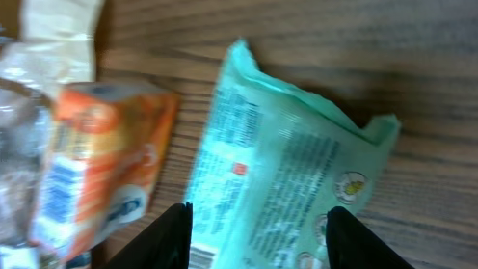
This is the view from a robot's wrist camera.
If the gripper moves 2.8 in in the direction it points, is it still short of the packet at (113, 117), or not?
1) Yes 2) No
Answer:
2) No
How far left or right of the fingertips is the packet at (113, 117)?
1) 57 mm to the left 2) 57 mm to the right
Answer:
1) 57 mm to the left
